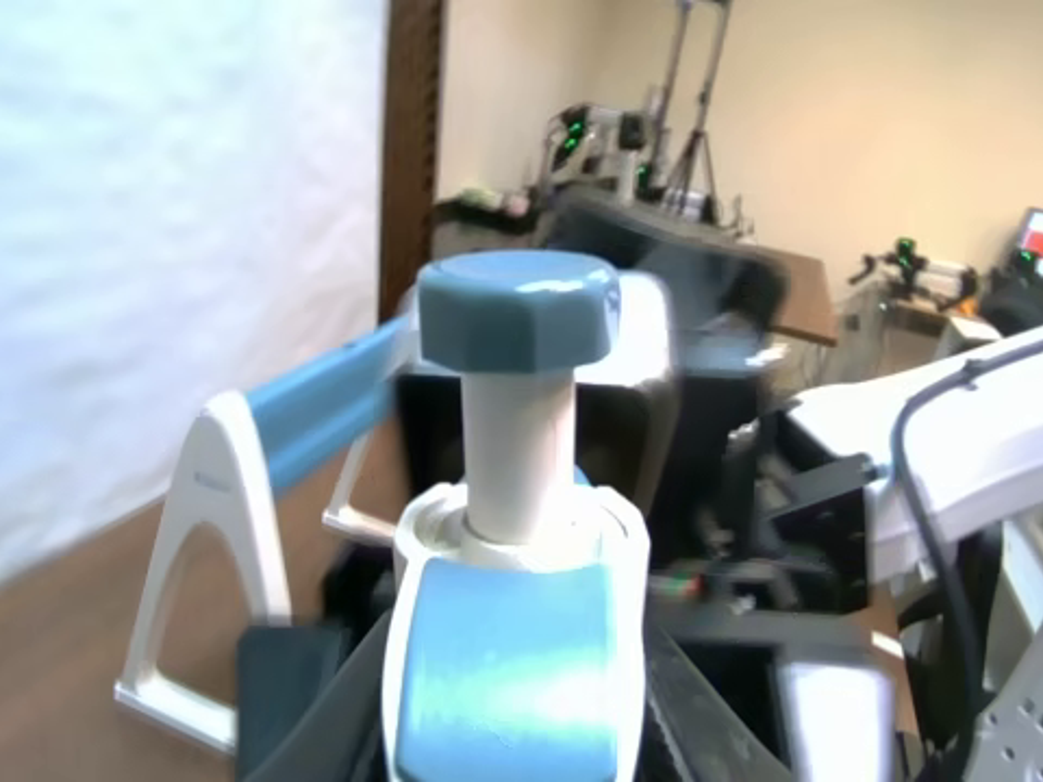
the blue plunger cap physical width ... 20 mm
measured depth of the blue plunger cap ... 66 mm
